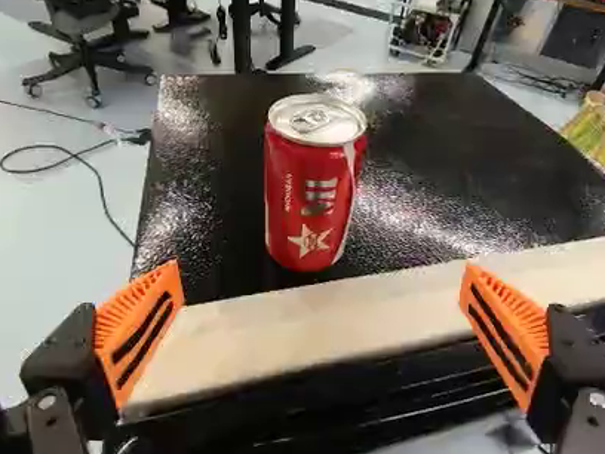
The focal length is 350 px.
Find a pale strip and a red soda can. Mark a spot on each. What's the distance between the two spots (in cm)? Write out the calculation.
Pale strip: pixel (328, 324), depth ≈ 21.4 cm
Red soda can: pixel (313, 190), depth ≈ 20.1 cm
Offset in the image plane ≈ 8.1 cm
Depth offset = 21.4 − 20.1 = 1.3 cm
Distance = √(offset in the image plane² + depth offset²) = √(8.1² + 1.3²) = 8.2 cm
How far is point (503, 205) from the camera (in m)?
0.320
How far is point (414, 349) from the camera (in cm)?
21.2
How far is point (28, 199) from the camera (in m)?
1.316
